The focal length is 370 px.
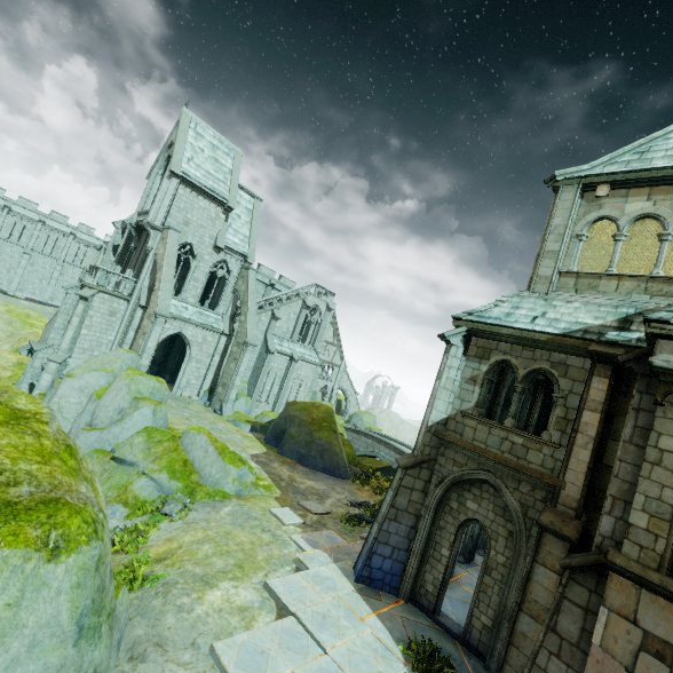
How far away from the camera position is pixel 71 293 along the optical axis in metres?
25.7

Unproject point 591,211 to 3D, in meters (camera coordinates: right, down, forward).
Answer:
(7.88, -3.89, 11.39)

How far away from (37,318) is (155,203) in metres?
29.4

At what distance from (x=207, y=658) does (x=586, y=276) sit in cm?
1323

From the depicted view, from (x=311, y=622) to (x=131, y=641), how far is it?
3832 mm

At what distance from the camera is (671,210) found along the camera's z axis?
33.1ft

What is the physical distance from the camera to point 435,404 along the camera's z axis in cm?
1138

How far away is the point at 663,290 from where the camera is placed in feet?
32.0

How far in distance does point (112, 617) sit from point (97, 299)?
27734 millimetres

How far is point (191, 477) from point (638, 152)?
1997cm

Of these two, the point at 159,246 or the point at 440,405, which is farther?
the point at 159,246

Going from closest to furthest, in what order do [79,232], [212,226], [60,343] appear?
[60,343] < [212,226] < [79,232]

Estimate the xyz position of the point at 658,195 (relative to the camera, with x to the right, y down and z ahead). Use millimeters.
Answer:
(9064, -3991, 10377)

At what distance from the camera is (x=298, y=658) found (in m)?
7.60

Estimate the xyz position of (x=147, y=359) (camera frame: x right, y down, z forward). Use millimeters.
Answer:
(-11796, 1444, 22598)

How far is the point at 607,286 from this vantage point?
34.7 feet

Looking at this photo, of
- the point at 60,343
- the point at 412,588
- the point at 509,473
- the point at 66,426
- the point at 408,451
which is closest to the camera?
the point at 509,473

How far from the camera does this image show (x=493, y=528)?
1006cm

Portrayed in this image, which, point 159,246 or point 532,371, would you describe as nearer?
point 532,371

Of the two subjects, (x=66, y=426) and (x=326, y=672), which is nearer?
(x=326, y=672)

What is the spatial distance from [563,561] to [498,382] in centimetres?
720

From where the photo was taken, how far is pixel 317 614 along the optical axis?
8.98 m

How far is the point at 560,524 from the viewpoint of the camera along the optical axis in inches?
335
